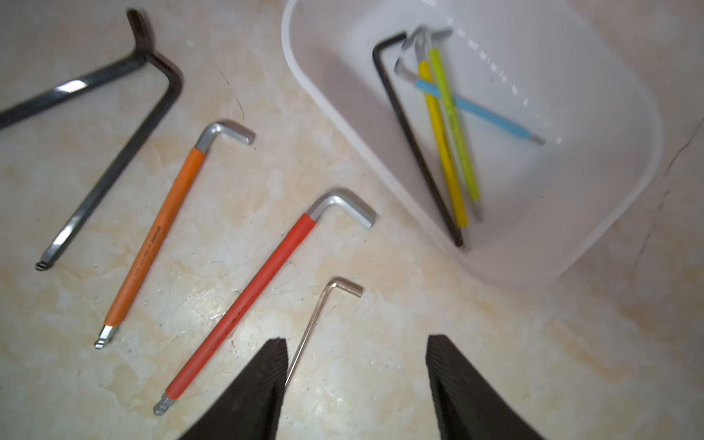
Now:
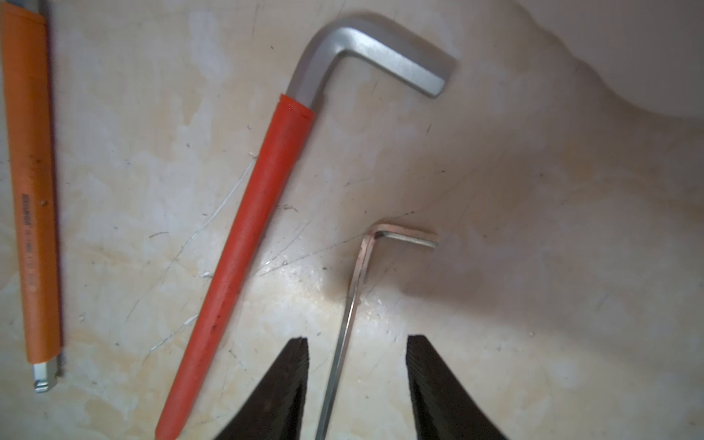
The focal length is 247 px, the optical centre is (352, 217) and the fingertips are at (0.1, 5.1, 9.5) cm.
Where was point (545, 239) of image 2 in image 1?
[413, 304]
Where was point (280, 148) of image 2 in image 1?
[298, 234]
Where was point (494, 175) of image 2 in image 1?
[391, 268]
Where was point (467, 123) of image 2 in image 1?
[381, 242]
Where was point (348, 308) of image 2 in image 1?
[310, 325]
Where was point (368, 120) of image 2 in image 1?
[338, 231]
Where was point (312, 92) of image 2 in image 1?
[317, 215]
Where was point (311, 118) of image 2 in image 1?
[313, 225]
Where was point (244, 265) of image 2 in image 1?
[262, 287]
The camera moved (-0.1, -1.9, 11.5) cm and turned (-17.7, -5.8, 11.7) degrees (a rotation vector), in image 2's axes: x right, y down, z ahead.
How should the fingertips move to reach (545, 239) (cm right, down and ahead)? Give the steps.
Same point in image 1: (413, 304)
Lens distortion: small
Corrected for the turn = (413, 304) rotated by (17.7, 5.8, -11.7) degrees = (445, 210)
Disparity in x = 445 - 545 = -100 px
Pixels from centre = 445 - 352 = 93 px
Depth = (focal length × move right - pixels from centre × move ahead) / disparity = (247 × (-0.1) - 93 × 11.5) / (-100) = (-24.7 - 1069.5) / (-100) = -1094.2 / (-100) = 10.9 cm
Right of the camera = (x - centre x) × depth / focal length = (545 - 352) × 10.9 / 247 = 8.5 cm
Down from the camera = (y - centre y) × depth / focal length = (239 - 217) × 10.9 / 247 = 1.0 cm
From the fingertips = (right, down, depth) - fingertips = (8.5, 1.0, 10.9) - (0.1, 5.1, 9.5) = (8.4, -4.1, 1.4) cm
Would closing now pinch that exact spot? no
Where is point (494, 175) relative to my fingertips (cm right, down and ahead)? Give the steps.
Same point in image 1: (391, 268)
Lens distortion: small
Corrected for the turn = (391, 268) rotated by (17.7, 5.8, -11.7) degrees = (418, 180)
Disparity in x = 418 - 494 = -76 px
Pixels from centre = 418 - 352 = 66 px
Depth = (focal length × move right - pixels from centre × move ahead) / disparity = (247 × (-0.1) - 66 × 11.5) / (-76) = (-24.7 - 759) / (-76) = -783.7 / (-76) = 10.3 cm
Right of the camera ≈ 5.9 cm
Down from the camera ≈ -1.6 cm
From the fingertips = (right, down, depth) - fingertips = (5.9, -1.6, 10.3) - (0.1, 5.1, 9.5) = (5.8, -6.7, 0.8) cm
Would closing now pinch that exact spot? no
